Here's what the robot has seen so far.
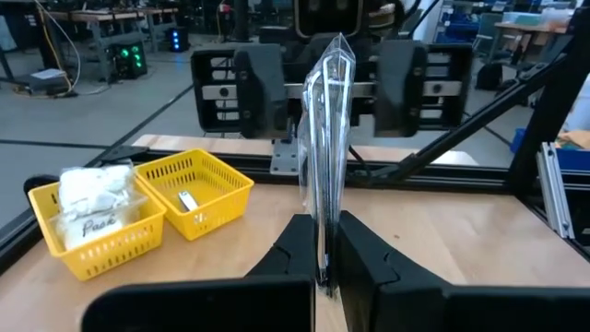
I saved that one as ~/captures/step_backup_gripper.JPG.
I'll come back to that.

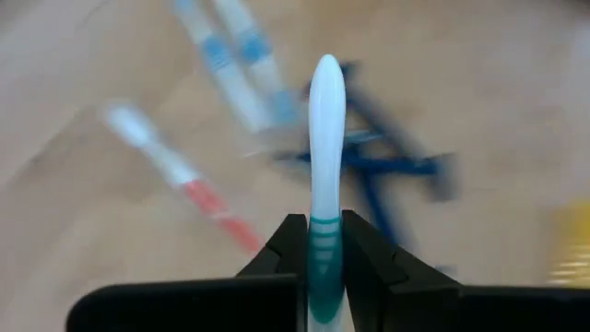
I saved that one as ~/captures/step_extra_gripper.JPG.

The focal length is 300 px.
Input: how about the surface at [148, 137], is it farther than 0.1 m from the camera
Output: yep
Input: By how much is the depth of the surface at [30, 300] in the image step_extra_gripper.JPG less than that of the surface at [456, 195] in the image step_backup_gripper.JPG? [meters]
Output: 0.35
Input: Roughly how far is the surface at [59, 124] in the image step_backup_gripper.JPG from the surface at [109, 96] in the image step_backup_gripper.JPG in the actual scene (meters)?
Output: 0.90
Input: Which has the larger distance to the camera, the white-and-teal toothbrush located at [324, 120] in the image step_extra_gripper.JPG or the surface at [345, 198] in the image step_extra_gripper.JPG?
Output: surface at [345, 198] in the image step_extra_gripper.JPG
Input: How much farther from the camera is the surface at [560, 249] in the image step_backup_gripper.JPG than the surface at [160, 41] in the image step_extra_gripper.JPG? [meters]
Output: 0.17
